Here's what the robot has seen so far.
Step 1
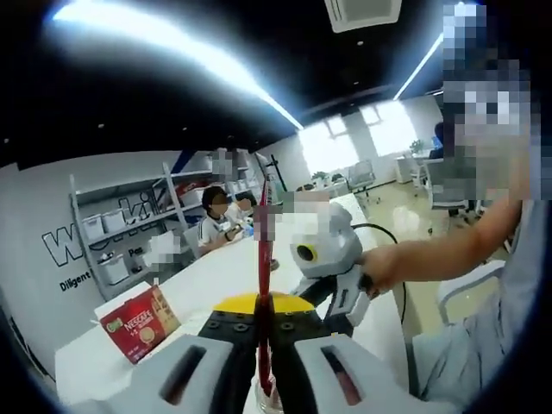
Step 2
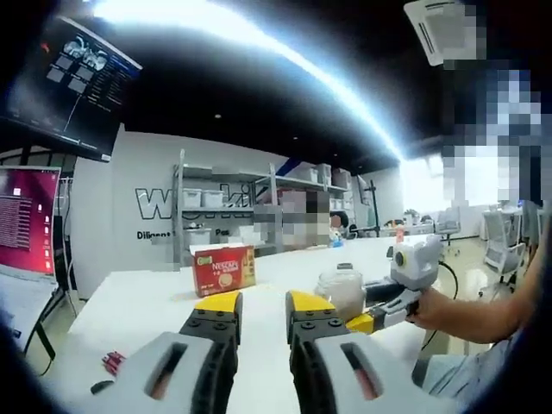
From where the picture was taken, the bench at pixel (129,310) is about 1.2ft away.
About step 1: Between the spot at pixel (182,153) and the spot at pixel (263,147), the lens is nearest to the spot at pixel (182,153).
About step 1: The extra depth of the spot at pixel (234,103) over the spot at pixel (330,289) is 8.6ft.
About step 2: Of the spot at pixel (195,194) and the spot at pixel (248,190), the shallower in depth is the spot at pixel (195,194).
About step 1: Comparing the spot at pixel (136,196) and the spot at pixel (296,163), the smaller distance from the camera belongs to the spot at pixel (136,196).
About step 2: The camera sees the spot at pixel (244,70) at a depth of 5.5ft.
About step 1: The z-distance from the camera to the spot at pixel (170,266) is 7.8ft.
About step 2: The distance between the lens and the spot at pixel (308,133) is 10.9ft.
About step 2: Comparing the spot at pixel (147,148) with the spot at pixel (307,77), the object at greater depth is the spot at pixel (147,148).
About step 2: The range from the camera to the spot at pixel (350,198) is 15.9ft.
